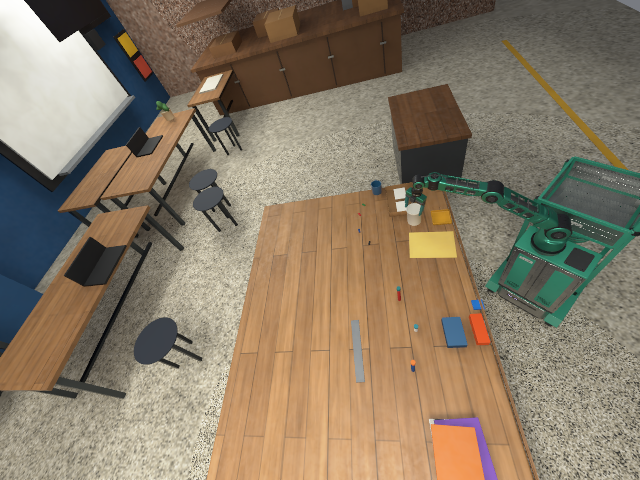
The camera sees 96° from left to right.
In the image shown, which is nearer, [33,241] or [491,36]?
[33,241]

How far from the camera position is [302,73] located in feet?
17.351

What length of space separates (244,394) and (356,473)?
74.3 centimetres

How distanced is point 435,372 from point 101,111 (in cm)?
648.8

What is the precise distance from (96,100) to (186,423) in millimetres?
5527

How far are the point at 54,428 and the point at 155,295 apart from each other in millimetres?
1456

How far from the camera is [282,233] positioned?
243.6 centimetres

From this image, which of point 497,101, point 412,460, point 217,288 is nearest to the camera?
point 412,460

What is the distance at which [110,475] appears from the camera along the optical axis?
93.88 inches

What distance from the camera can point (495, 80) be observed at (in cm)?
434.1

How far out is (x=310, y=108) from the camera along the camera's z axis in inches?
206.51

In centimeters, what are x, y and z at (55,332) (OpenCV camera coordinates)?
(-226.9, 79.3, 246.2)

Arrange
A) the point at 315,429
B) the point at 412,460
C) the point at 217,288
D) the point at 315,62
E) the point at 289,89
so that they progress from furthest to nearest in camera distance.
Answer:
the point at 289,89 → the point at 315,62 → the point at 217,288 → the point at 315,429 → the point at 412,460

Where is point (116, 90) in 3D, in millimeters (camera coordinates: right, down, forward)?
(-3879, -2849, 5471)

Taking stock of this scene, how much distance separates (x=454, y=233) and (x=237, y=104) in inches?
209.94

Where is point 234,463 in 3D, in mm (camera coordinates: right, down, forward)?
(-453, 1185, 1522)

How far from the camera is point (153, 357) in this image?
2.372 meters

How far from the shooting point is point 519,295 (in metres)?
2.212

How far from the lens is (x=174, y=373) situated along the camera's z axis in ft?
9.148

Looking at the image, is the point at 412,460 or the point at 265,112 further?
the point at 265,112

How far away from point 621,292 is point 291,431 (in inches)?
105.89

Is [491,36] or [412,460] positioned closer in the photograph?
[412,460]

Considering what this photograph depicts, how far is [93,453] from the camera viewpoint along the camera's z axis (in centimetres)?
252.6
